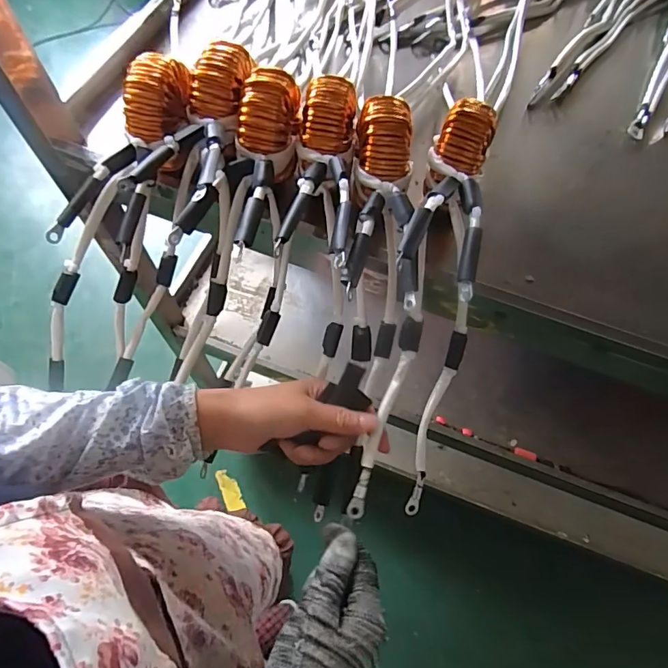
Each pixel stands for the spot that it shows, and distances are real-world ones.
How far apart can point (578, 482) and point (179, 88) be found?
2.525ft

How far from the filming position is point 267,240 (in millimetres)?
472

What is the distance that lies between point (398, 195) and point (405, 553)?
1.11 m

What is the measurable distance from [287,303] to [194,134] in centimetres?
47.9

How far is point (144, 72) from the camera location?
1.355 ft

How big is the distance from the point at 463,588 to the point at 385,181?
1.12 meters

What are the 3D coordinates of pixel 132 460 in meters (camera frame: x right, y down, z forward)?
(-0.152, 0.096, 0.357)

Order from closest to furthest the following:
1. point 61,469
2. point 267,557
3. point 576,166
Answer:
point 61,469 → point 576,166 → point 267,557

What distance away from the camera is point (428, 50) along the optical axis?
613 mm

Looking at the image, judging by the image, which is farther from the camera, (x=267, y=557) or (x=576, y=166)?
(x=267, y=557)

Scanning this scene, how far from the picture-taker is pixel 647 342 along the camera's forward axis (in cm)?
38.9

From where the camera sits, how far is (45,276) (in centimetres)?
151.7

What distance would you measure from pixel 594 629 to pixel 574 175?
1320 millimetres

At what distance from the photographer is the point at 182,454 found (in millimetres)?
355

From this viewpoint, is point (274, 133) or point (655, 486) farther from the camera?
point (655, 486)

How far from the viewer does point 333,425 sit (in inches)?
14.29

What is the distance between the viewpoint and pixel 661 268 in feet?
1.51

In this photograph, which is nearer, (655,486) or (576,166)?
(576,166)

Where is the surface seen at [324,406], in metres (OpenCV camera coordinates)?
(-0.007, 0.058, 0.370)

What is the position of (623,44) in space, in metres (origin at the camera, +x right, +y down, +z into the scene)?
(0.397, -0.396, 0.626)

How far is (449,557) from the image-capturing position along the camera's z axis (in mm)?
1213

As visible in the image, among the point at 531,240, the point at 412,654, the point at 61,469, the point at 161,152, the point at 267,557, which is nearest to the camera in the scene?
the point at 61,469

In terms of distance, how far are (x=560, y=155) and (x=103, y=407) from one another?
0.53m
